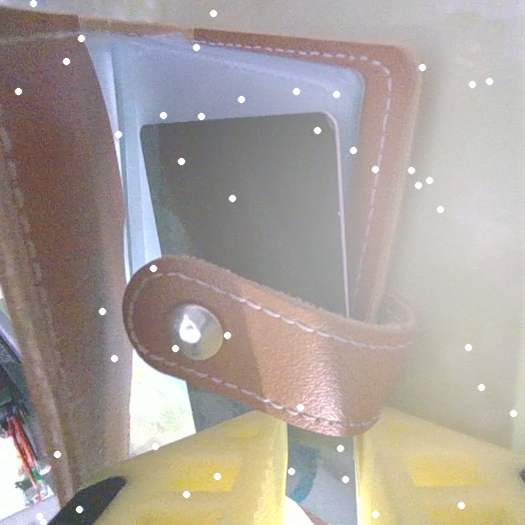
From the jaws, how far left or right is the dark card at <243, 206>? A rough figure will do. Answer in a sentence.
To line the gripper up with the dark card at <243, 206>, it needs to move 15 mm to the left.
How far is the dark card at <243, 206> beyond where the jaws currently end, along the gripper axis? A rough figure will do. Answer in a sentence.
Projected onto the approach axis, the distance from the fingertips to the dark card at <243, 206> comes to 11 mm.
